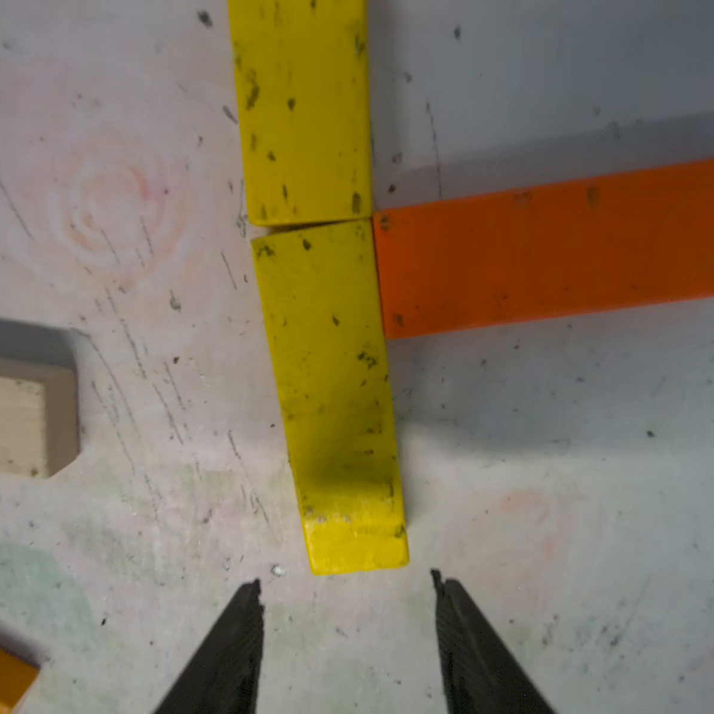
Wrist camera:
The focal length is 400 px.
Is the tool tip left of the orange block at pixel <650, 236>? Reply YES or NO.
YES.
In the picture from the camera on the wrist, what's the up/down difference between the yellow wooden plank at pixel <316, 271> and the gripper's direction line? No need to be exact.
64 mm up.
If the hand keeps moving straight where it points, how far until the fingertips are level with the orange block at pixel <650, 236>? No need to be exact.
33 mm.
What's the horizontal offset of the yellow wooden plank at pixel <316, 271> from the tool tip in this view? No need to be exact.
6 mm left.
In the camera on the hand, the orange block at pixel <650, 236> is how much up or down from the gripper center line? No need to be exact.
72 mm up.
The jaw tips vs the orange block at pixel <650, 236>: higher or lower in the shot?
Lower.
